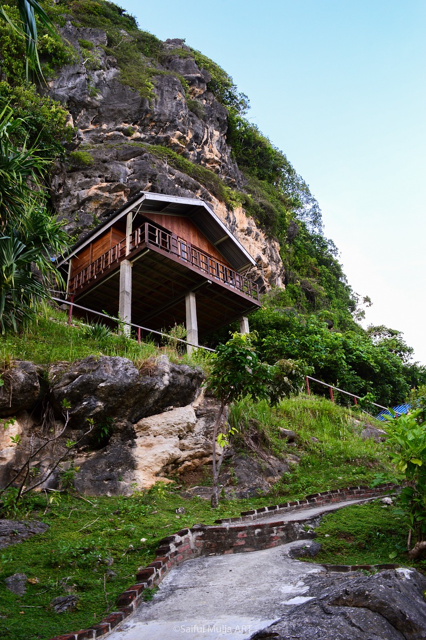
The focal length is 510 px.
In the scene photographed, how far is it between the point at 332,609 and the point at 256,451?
21.8 feet

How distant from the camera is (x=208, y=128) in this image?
28.8 m

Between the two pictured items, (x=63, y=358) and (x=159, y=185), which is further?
(x=159, y=185)

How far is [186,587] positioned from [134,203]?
13698 millimetres

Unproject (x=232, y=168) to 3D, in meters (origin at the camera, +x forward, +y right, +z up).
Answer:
(29.28, 1.11, 8.64)

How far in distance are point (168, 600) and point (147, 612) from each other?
0.92ft

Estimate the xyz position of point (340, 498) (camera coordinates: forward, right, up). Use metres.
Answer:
(8.96, 2.22, -3.11)

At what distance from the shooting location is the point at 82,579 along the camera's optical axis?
5.03 meters

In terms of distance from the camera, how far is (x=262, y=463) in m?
10.2

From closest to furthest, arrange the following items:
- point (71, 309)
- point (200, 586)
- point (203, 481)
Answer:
1. point (200, 586)
2. point (203, 481)
3. point (71, 309)

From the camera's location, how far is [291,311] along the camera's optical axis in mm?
23047

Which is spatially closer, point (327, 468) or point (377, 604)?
point (377, 604)

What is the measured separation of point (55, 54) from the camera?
24438 millimetres

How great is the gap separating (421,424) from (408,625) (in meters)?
3.11

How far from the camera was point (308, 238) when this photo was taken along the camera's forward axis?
35031 millimetres

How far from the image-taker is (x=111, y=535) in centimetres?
632

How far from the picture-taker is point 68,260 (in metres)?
19.2

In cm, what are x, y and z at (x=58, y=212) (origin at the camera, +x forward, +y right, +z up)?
(2044, -614, 426)

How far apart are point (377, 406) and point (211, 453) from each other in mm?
9457

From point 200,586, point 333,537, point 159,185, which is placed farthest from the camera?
point 159,185

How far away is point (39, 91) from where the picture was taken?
75.7ft

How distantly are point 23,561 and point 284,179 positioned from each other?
109 feet

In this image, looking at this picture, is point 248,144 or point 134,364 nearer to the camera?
point 134,364
